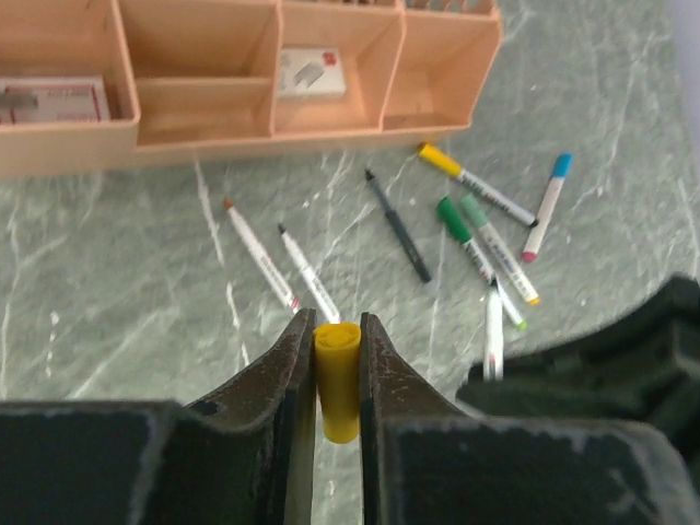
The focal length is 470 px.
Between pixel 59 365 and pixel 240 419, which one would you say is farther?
pixel 59 365

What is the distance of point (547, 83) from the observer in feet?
1.540

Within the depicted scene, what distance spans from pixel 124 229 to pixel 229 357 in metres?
0.105

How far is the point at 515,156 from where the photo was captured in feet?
1.456

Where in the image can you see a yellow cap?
(337, 383)

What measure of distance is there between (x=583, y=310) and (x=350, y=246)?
268 millimetres

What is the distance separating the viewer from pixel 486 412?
245 mm

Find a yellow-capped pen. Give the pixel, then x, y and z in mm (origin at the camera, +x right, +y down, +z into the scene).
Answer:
(475, 188), at (110, -65, 413)

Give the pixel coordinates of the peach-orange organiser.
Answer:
[207,137]

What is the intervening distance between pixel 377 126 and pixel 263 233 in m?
0.111

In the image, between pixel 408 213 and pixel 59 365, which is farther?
pixel 408 213

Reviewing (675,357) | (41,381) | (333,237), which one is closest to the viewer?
(675,357)

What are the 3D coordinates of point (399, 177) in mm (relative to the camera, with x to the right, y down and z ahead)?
(41, -69, 385)

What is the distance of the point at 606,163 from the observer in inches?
19.75

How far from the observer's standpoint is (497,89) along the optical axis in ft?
1.440

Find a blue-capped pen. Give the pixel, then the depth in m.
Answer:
[548, 201], 0.448 m

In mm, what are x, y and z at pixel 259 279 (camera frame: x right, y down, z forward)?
(-62, 12, 329)

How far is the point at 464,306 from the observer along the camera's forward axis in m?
0.406

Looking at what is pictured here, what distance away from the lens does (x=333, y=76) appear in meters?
0.317

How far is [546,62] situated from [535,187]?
0.433 feet

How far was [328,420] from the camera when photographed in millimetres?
118
